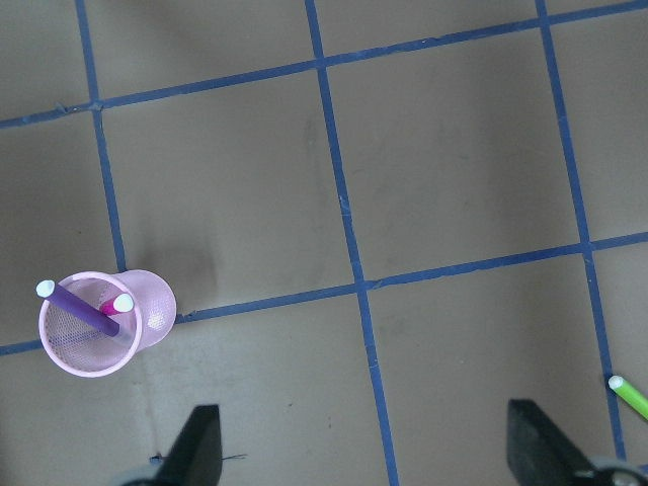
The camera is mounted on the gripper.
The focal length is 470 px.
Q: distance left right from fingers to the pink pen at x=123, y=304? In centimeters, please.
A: Left by 18.0 centimeters
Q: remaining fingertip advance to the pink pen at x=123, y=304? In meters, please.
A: 0.227 meters
